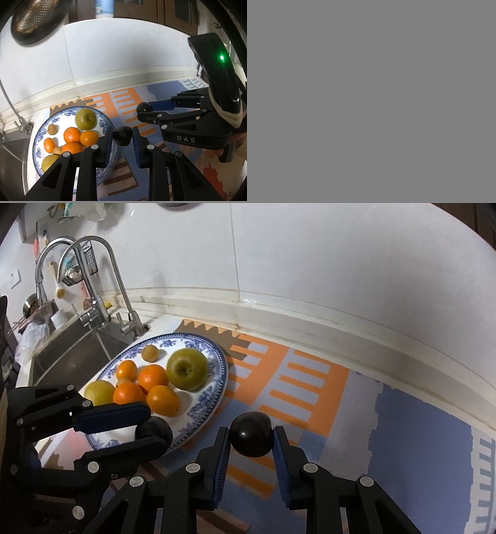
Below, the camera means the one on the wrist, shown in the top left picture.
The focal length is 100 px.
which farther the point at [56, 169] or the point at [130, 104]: the point at [130, 104]
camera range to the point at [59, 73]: 0.241 m
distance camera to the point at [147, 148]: 0.075 m
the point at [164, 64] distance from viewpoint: 0.369 m
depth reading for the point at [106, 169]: 0.130 m
